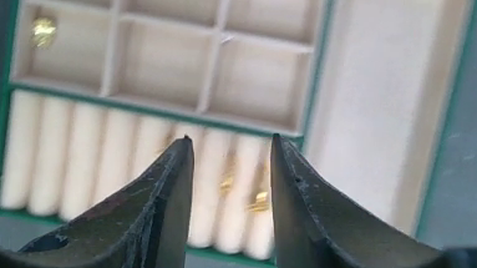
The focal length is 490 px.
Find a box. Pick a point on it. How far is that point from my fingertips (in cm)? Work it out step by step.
Where the fingertips would meet: at (231, 147), depth ≈ 14.9 cm
Box: at (157, 34), depth ≈ 25.1 cm
Ahead = object depth − fingertip depth = 25.1 − 14.9 = 10.2 cm
Right of the fingertips ≈ -4.1 cm
Down from the fingertips ≈ -4.4 cm
Distance = √(ahead² + right² + down²) = √(10.2² + (-4.1)² + (-4.4)²) = 11.8 cm
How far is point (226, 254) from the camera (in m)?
0.247
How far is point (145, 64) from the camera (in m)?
0.252
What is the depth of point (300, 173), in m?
0.111
